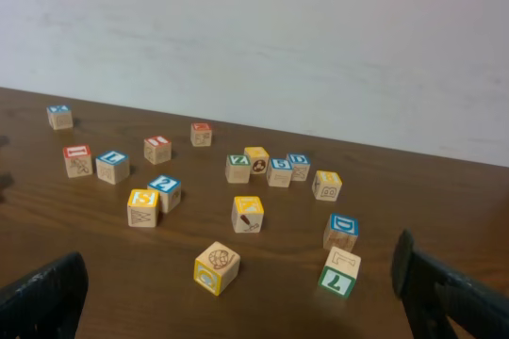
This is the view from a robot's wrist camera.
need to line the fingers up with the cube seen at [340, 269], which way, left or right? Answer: That's right.
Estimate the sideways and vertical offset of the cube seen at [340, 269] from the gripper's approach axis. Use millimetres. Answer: Move the gripper 95 mm right and 135 mm down.
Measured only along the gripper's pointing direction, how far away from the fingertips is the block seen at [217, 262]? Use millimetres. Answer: Roughly 144 mm ahead of the tips.
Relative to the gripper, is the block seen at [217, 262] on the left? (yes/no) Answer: Yes
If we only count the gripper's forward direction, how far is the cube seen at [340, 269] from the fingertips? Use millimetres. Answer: It's 151 mm.
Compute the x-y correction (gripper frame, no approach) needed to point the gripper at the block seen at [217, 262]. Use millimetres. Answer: You'd move 20 mm left and 120 mm down.
